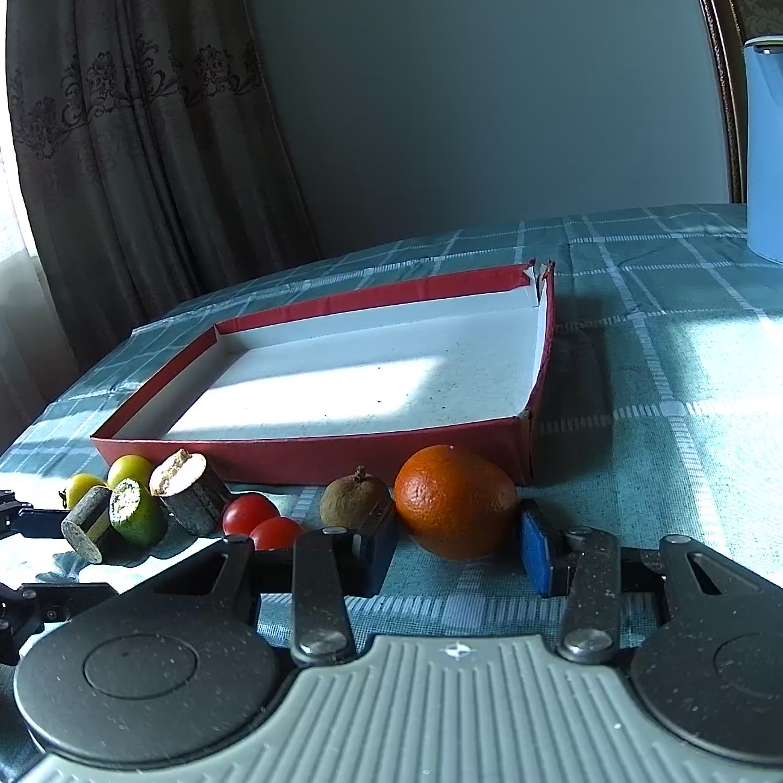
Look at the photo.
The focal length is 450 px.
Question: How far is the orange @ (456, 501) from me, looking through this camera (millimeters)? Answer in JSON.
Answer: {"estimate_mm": 123}

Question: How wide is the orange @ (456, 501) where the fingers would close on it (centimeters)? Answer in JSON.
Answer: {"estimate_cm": 3.7}

